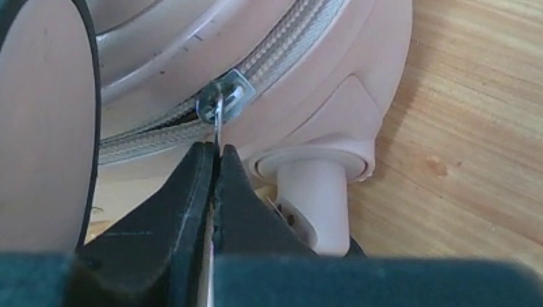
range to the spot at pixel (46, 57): 86 mm
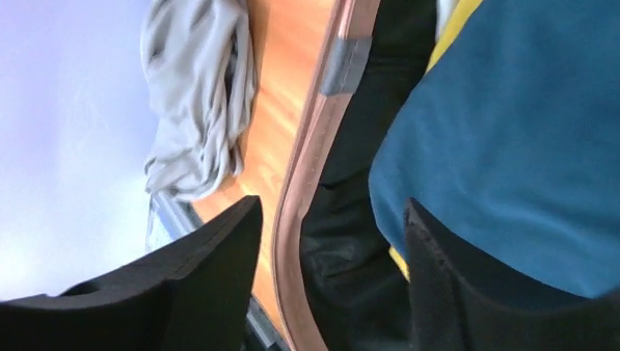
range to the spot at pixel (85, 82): 603 mm
